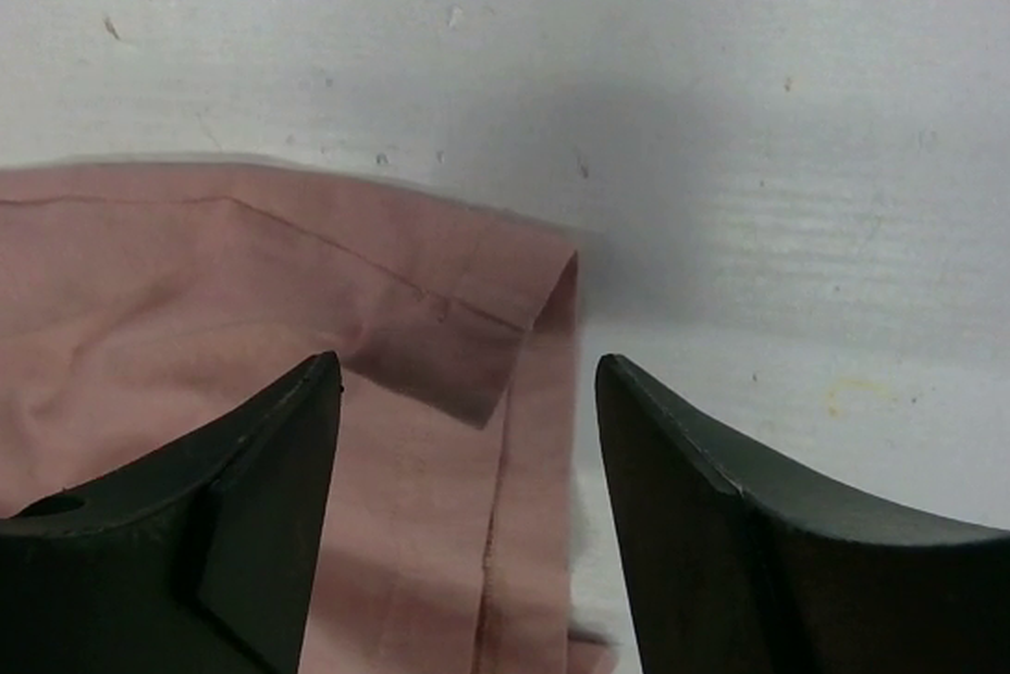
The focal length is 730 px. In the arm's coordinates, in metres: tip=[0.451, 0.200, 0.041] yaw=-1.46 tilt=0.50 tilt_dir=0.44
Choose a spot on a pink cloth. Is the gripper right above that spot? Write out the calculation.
Pink cloth: at (65, 317)
Spot straight below the gripper: (487, 316)
Error right in the image ~ -0.117 m
Error up in the image ~ -0.010 m
Image right, in the arm's axes = (cos(yaw), sin(yaw)) = (cos(-1.46), sin(-1.46)) = (0.111, -0.994)
Image up, in the arm's axes = (-sin(yaw), cos(yaw)) = (0.994, 0.111)
Move = error right * image right + error up * image up = -0.117 * (0.111, -0.994) + (-0.010) * (0.994, 0.111) = (-0.023, 0.115) m
Target = tip + move = (0.451, 0.200) + (-0.023, 0.115) = (0.428, 0.315) m
Length of the move = sqrt((-0.023)**2 + 0.115**2) = 0.117 m
Lined up (within 0.02 m)? 0.117 >= 0.02, so no
